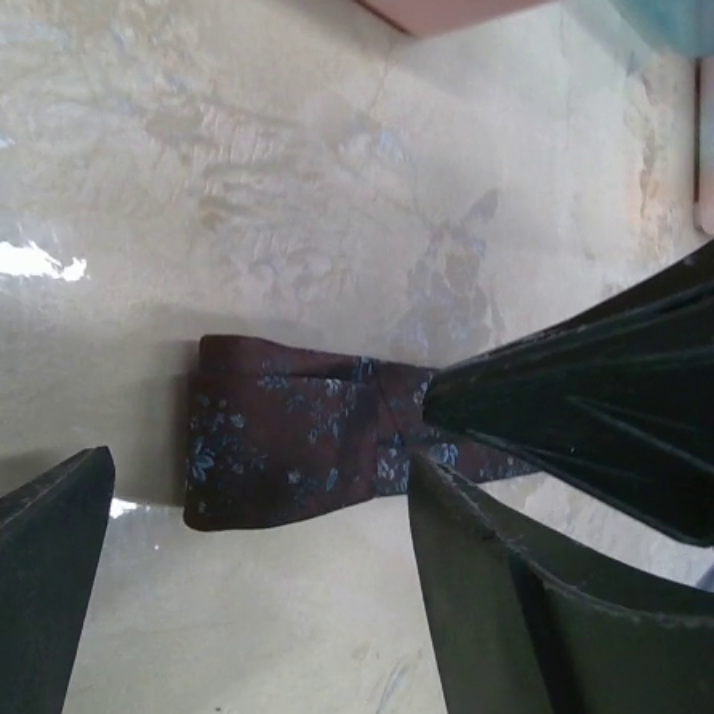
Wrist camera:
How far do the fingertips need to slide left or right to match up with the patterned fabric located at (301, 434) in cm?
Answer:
Right: 1.1 cm.
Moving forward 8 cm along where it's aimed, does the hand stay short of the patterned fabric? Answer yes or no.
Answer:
No.
